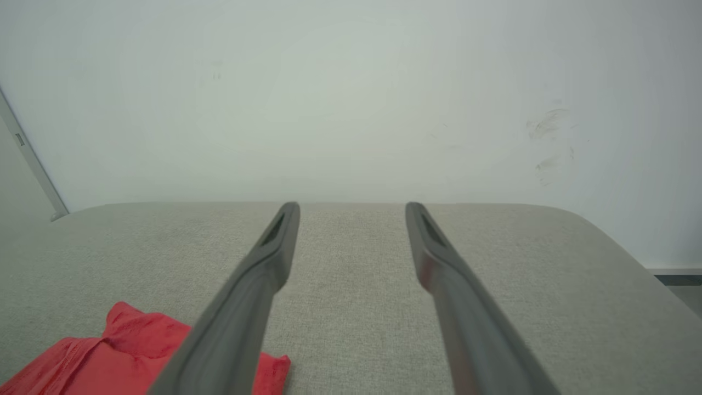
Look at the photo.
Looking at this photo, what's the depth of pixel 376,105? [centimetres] Estimated at 61.4 centimetres.
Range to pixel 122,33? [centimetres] I'd estimate 62.1 centimetres.
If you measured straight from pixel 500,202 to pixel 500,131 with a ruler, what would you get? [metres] 0.177 metres or so.
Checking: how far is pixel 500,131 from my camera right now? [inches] I'd say 23.6 inches.
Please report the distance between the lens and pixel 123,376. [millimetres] Close to 223 millimetres.
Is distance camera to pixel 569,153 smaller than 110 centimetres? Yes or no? Yes.
